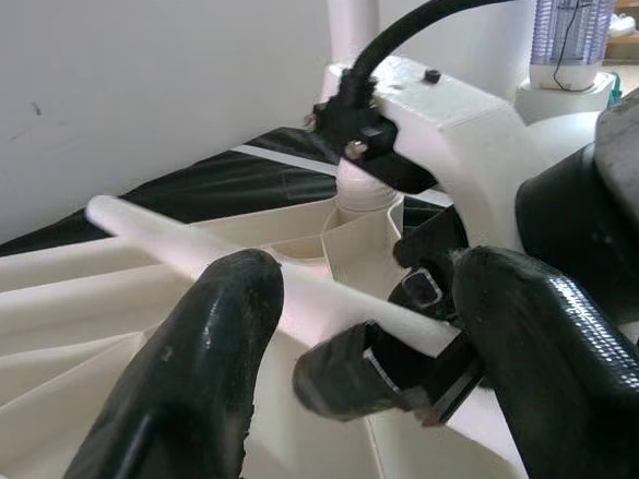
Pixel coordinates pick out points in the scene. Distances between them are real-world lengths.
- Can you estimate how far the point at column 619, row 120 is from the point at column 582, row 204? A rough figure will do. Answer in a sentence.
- I'd say 21 millimeters.
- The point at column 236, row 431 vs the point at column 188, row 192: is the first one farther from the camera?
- No
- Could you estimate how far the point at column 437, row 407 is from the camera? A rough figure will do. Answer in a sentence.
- I'd estimate 100 millimeters.
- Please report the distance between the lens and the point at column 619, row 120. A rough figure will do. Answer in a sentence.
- I'd estimate 99 millimeters.
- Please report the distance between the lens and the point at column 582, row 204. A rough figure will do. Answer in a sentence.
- The depth is 102 millimeters.
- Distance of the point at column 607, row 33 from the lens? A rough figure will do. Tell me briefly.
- 1008 millimeters.
